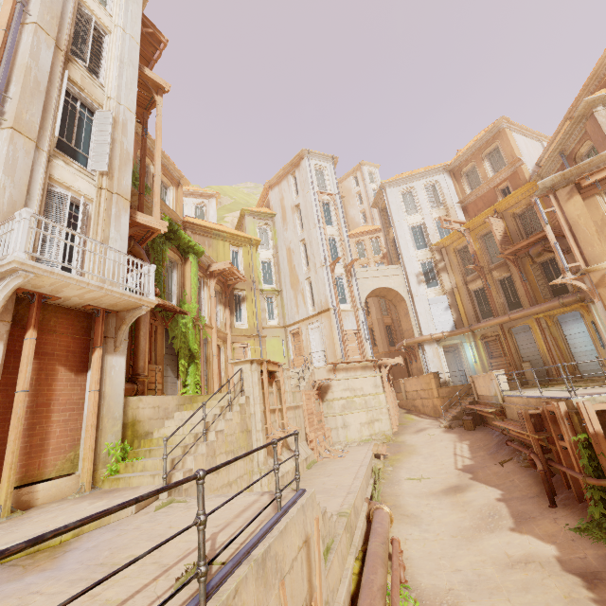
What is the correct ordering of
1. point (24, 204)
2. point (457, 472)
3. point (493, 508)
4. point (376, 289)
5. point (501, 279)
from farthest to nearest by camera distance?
point (376, 289) → point (501, 279) → point (457, 472) → point (493, 508) → point (24, 204)

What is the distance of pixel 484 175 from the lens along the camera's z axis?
86.1ft

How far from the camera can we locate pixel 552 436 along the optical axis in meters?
9.40

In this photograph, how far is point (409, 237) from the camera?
1131 inches

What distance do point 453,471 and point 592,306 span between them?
1248cm

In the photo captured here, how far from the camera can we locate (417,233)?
29078 millimetres

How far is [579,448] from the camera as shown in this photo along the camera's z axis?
8.26 meters

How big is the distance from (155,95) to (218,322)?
43.6 feet

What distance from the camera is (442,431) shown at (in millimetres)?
18469

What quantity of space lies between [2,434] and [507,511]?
13485 mm

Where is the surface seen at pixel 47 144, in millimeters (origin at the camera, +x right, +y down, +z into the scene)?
(-6836, -4249, 8117)

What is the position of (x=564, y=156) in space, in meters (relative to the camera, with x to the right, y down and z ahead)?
(15.15, -8.46, 17.53)

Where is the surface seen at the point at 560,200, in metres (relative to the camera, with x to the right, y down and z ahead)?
(11.67, -4.66, 13.75)

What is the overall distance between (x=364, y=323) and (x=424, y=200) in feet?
46.4

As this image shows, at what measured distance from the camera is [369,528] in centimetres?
1000

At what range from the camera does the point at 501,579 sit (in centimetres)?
715

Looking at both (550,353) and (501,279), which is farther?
(501,279)

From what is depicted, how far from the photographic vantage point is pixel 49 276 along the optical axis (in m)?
6.14

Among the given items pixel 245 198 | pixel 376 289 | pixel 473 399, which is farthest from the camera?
pixel 245 198

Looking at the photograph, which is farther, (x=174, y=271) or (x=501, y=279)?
(x=501, y=279)

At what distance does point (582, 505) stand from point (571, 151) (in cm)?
1811

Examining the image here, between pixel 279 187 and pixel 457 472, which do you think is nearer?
pixel 457 472

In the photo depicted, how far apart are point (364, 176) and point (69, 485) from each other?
186ft
